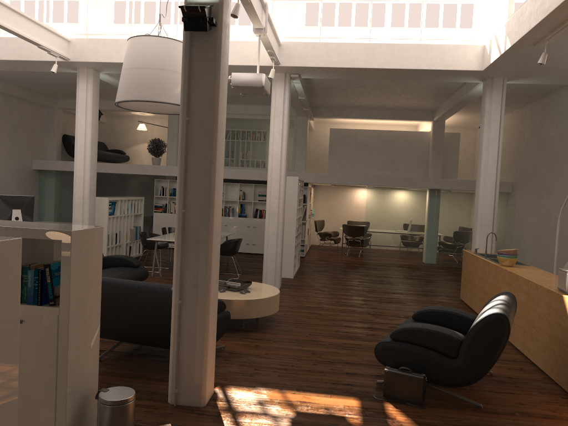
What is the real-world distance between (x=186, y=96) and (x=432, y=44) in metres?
6.91

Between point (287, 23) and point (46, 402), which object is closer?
point (46, 402)

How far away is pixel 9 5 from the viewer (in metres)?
8.97

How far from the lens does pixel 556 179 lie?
12795 mm

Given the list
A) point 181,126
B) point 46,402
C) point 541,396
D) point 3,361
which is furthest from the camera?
point 541,396

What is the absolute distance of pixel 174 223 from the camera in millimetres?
17794

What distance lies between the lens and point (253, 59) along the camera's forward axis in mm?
10587

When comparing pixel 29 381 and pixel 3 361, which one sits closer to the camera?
pixel 3 361

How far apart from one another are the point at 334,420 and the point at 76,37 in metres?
11.2

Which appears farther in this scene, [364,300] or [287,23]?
[287,23]

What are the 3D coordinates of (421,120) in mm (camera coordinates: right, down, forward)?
(4808, -3222, 17159)

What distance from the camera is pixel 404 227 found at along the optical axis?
16.9 meters

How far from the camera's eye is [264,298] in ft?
26.2

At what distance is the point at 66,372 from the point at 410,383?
3590 mm

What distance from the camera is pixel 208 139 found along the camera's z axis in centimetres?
505

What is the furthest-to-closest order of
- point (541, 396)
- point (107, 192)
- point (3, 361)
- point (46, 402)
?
point (107, 192) → point (541, 396) → point (46, 402) → point (3, 361)

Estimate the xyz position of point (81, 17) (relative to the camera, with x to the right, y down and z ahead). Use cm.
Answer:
(-498, -482, 1213)

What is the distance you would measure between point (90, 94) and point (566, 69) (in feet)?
34.2

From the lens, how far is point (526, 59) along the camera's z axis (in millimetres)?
9200

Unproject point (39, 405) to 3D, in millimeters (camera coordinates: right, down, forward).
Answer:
(-2028, 1600, 4083)

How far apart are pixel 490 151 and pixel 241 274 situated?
22.6 feet

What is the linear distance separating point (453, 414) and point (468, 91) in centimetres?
920

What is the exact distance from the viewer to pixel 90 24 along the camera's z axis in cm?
1204
